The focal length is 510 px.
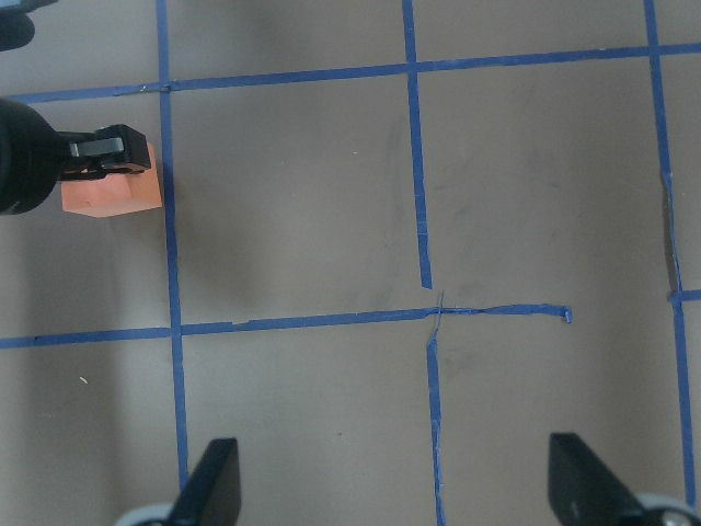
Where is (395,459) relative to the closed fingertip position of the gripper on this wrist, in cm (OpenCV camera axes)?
(3.0, 12.8, 32.3)

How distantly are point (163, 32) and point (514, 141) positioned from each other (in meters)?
0.36

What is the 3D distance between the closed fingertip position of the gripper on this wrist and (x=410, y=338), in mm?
330

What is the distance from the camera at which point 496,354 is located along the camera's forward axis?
48.5 cm

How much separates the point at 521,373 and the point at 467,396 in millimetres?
57

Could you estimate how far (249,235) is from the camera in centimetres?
49.3

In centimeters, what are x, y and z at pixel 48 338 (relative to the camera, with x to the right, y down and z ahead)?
(-29.5, 7.1, 49.3)

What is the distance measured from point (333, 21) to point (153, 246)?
281 millimetres

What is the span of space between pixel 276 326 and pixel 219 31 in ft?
0.96

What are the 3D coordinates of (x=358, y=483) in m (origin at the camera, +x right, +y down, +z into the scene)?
(0.006, 0.209, 0.484)

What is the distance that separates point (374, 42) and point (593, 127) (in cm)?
22.7

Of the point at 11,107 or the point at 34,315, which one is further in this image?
the point at 34,315

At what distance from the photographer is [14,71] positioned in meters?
0.50

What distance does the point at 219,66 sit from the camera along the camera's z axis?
19.58 inches

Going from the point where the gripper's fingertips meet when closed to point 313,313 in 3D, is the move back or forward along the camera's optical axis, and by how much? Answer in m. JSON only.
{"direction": "forward", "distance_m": 0.329}

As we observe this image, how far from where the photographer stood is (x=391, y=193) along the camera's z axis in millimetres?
491

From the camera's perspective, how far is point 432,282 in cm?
48.8

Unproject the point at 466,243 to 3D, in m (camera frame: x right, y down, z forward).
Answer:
(0.110, -0.020, 0.489)

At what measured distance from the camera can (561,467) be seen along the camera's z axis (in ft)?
0.45

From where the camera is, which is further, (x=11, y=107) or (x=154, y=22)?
(x=154, y=22)

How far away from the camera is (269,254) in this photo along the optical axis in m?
0.49

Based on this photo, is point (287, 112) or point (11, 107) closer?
point (11, 107)

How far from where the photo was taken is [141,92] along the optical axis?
1.634 feet

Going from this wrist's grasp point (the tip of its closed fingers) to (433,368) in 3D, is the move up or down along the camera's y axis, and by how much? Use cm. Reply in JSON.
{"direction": "down", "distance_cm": 4.2}

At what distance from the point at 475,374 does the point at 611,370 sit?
0.422 feet
